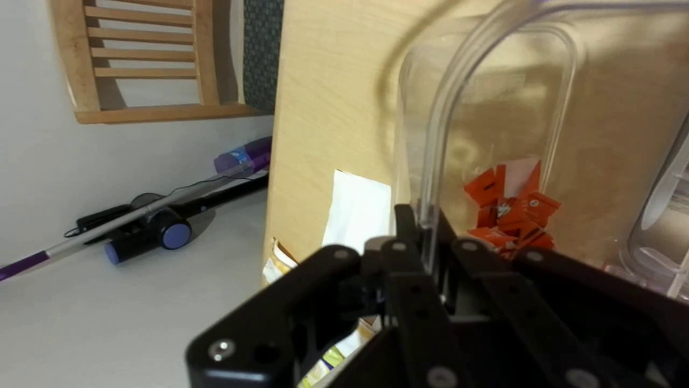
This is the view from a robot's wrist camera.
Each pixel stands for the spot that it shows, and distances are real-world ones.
The spot at pixel [644, 59] lies at a distance from the spot at pixel [84, 136] of about 114.7 centimeters.
The spot at pixel [235, 112] lies at a distance from the spot at pixel [645, 171] of about 110.1 centimeters.
The spot at pixel [254, 285] lies at a distance from the spot at pixel [132, 203] of about 45.5 centimeters.
From the lens, the spot at pixel [235, 112] is about 122.7 centimeters away.
Along the camera's viewing axis, the spot at pixel [132, 203] is 117.6 centimeters out.
The z-distance from the camera to the spot at pixel [84, 136] is 101.3 centimeters.
The distance between the camera and the spot at pixel [645, 171] comes out to 33.6 centimeters.
